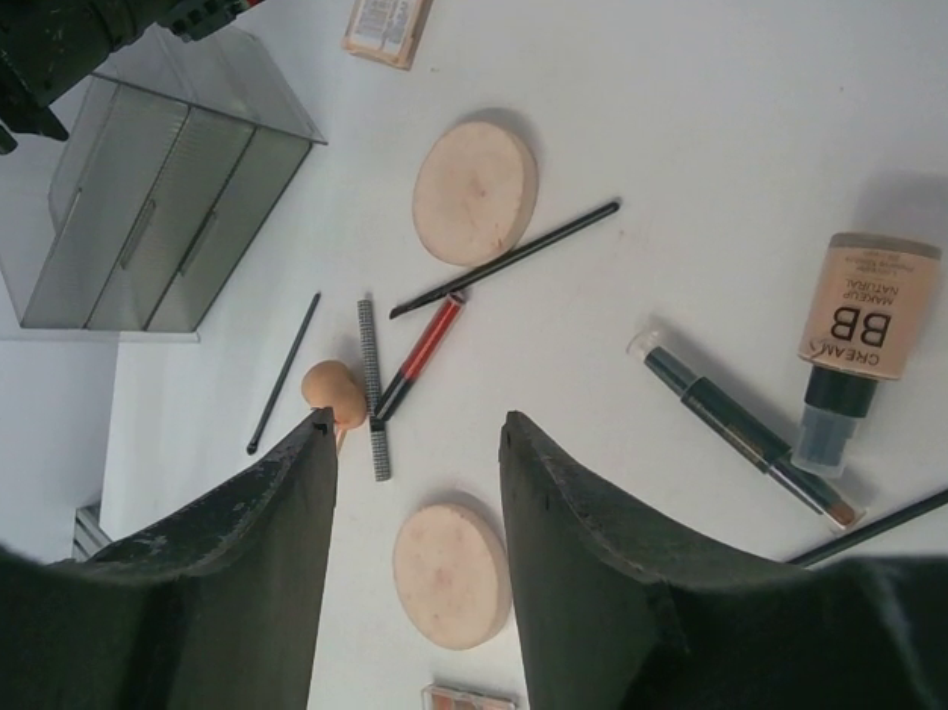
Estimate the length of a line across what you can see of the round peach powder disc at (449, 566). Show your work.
Real size ≈ 8.8 cm
Edge pixels: (443, 504), (459, 648)
Size in pixels = sqrt((459 - 443)^2 + (648 - 504)^2) = 145 px
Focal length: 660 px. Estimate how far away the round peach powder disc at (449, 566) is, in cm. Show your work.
Distance from the camera = focal length * real size / size in pixels = 660 * 8.8 / 145 = 40.1 cm
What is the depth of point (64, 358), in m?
0.798
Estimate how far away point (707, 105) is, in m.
0.317
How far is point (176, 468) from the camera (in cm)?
67.3
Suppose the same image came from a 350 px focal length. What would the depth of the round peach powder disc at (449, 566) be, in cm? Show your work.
Distance from the camera = focal length * real size / size in pixels = 350 * 8.8 / 145 = 21.2 cm
